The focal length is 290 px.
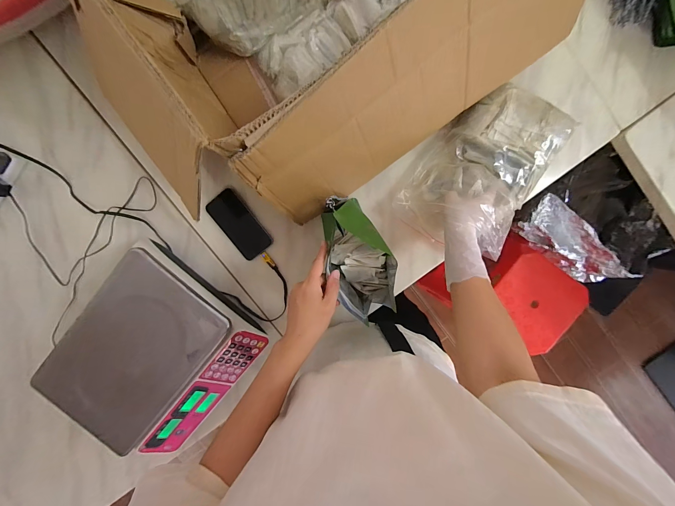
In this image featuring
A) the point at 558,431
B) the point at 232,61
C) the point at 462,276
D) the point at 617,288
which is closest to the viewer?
the point at 558,431

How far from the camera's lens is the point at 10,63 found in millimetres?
565

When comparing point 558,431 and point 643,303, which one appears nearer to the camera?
point 558,431

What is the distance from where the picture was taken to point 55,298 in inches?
23.32

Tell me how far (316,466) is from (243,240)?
0.473m

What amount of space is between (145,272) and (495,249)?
61.6 centimetres

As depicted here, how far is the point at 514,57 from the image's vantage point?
463 mm

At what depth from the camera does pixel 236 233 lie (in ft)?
2.063

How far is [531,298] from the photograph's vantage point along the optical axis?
0.879m

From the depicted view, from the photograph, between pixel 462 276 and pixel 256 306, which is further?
pixel 256 306

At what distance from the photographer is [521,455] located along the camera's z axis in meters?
0.205

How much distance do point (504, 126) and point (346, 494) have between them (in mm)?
568

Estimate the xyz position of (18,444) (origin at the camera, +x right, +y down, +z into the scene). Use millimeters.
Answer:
(-706, 424, 637)

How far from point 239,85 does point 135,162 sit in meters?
0.265

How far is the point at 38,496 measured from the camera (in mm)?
672

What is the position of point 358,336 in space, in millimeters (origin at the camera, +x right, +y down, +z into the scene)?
(36, 145, 498)

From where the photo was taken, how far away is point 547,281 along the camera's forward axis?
865 mm

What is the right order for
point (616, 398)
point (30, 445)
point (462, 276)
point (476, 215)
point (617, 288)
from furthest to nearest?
point (616, 398) > point (617, 288) > point (30, 445) > point (476, 215) > point (462, 276)

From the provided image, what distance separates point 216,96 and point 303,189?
28.5cm

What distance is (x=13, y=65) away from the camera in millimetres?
566

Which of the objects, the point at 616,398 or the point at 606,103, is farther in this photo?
the point at 616,398

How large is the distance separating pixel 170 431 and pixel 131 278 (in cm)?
32.4

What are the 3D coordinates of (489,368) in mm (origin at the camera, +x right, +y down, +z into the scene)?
(171, 129, 324)
